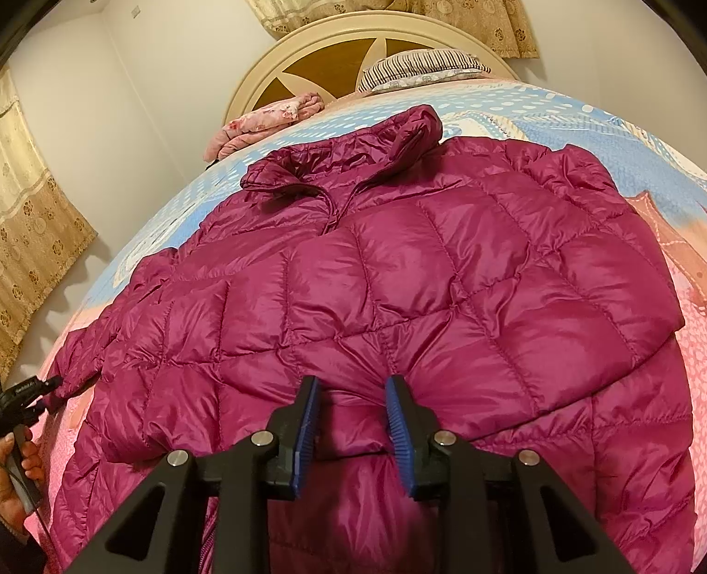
From the look of it, point (306, 109) is 45.2in from the camera.
Of point (432, 281) and point (292, 549), the one in front from the camera's view is point (292, 549).
The real-world distance between point (117, 430) and point (306, 109) is approximately 54.9in.
